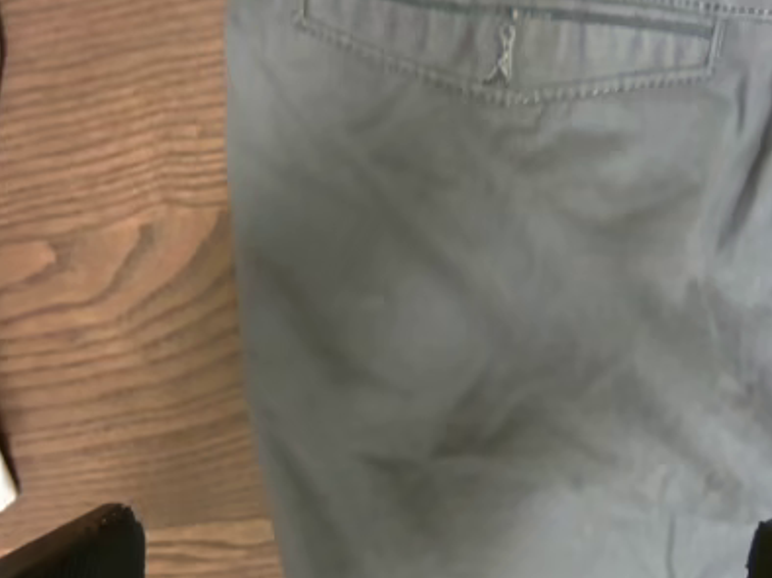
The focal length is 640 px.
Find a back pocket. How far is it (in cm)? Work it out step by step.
Location: (506, 44)
Opposite edges: (301, 11), (707, 76)
Span in the image = √((707 - 301)² + (76 - 11)²) = 411 px
Actual span ≈ 13.8 cm
Distance = focal length · actual span / span in the image = 640 · 13.8 / 411 = 21.5 cm
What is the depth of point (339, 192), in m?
0.226
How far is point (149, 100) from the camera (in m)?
0.222
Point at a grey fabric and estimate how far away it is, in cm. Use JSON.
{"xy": [653, 204], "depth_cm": 22.2}
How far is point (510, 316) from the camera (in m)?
0.234
